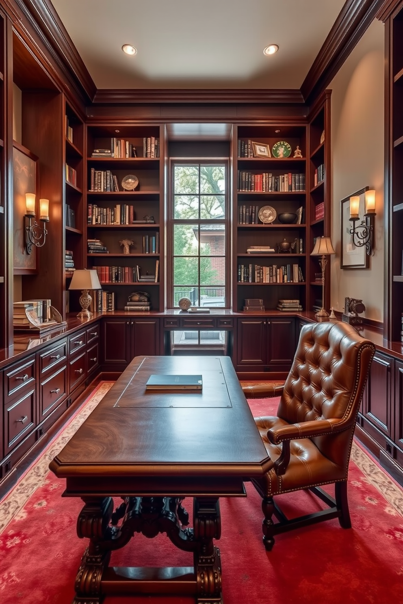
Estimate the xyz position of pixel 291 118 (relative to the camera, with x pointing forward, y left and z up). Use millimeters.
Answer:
(4383, -1141, 2326)

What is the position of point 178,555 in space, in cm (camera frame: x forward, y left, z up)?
(157, 10, -115)

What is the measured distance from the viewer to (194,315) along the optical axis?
4266 millimetres

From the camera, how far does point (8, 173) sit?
250 centimetres

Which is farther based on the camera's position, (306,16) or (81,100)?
(81,100)

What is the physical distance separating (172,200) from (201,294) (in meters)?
1.41

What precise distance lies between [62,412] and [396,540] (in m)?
2.61

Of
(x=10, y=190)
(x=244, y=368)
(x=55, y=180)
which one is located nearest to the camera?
(x=10, y=190)

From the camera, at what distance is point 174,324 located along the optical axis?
4.27 metres

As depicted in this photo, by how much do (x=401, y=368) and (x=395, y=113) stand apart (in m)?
1.79

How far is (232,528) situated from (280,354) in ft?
8.81

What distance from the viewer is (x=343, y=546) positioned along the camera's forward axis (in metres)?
1.62

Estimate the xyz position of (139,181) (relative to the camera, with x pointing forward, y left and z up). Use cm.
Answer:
(481, 86, 168)

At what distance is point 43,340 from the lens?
265 centimetres

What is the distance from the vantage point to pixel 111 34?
11.0 feet

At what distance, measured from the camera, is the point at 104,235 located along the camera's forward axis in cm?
482

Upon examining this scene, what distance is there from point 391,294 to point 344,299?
1.13 meters

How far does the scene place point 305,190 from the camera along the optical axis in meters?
4.48

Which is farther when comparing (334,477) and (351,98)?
(351,98)

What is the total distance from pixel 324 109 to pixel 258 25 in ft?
3.78

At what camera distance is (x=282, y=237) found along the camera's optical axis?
482 cm

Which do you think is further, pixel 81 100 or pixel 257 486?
pixel 81 100

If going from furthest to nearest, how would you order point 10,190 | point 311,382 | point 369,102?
point 369,102, point 10,190, point 311,382
